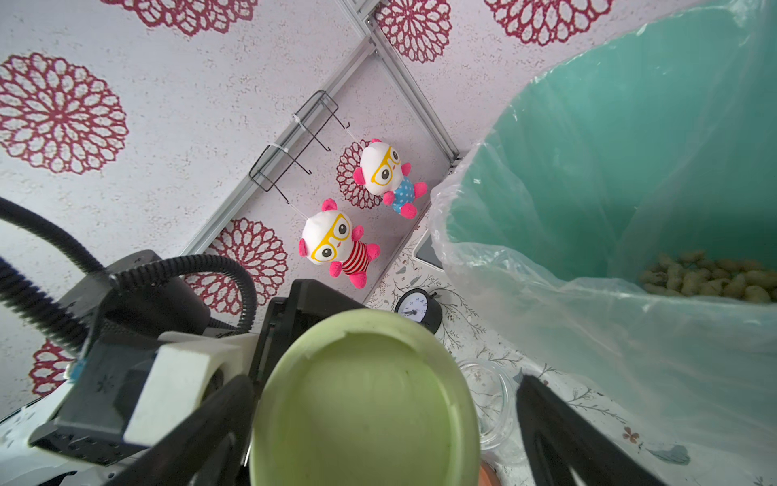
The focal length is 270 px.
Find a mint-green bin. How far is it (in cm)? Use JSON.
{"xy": [621, 166], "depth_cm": 27.1}
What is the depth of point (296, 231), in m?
0.664
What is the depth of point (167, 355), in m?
0.094
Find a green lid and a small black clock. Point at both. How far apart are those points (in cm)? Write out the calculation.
Green lid: pixel (365, 412), depth ~ 9.2 cm
Small black clock: pixel (419, 308), depth ~ 51.1 cm
Difference in the image plane ~ 9.8 cm
Depth difference = 51.1 - 9.2 = 41.9 cm
Total distance = sqrt(difference in the image plane**2 + depth difference**2) = sqrt(9.8**2 + 41.9**2) = 43.0 cm
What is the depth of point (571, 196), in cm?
30.0
